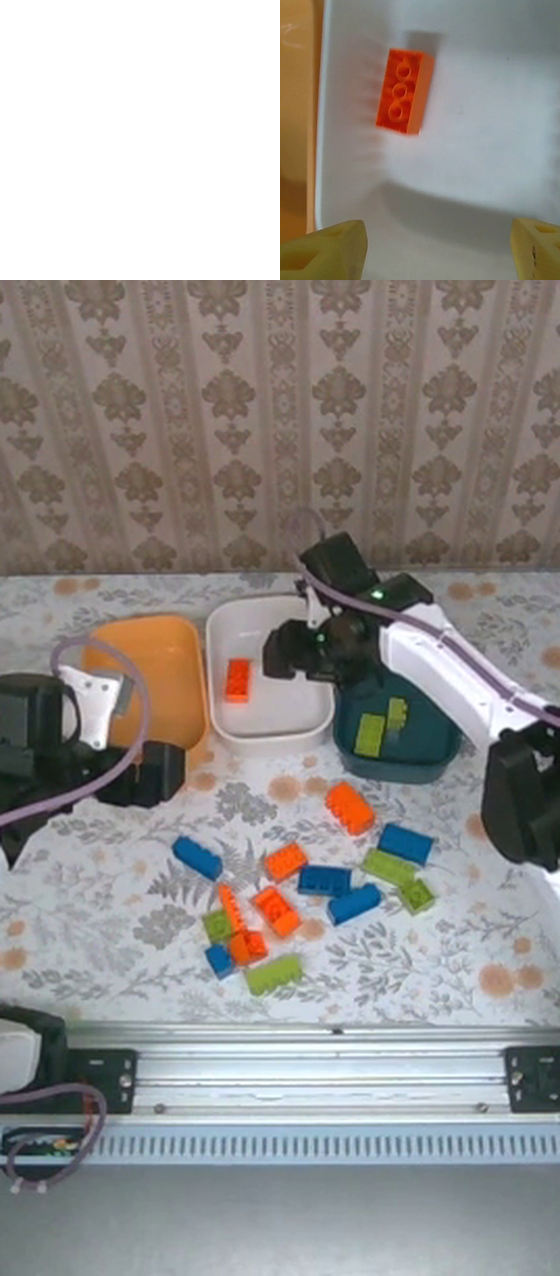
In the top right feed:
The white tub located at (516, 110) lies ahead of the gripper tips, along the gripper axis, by 10.1cm.
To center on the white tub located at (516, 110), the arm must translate right.
